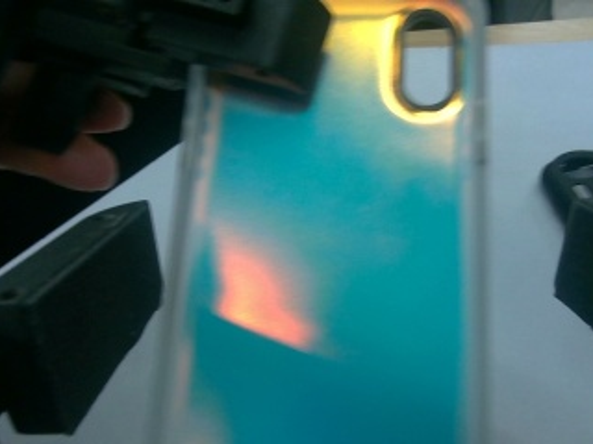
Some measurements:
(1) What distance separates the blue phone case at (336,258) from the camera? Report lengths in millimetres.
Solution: About 101mm
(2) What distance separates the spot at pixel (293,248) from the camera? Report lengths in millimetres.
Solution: About 103mm
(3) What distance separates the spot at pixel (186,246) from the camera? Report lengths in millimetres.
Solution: About 101mm
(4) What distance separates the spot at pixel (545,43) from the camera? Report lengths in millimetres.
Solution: About 328mm
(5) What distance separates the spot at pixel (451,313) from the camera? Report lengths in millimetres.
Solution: About 93mm
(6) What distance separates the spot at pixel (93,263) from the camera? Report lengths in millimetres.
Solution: About 71mm
